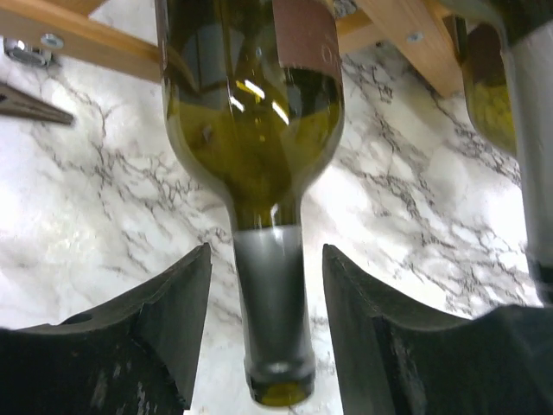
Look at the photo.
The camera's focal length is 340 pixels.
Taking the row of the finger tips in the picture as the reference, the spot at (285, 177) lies above it.
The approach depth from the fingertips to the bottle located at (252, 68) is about 26 millimetres.
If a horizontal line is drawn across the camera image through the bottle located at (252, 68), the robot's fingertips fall below it.
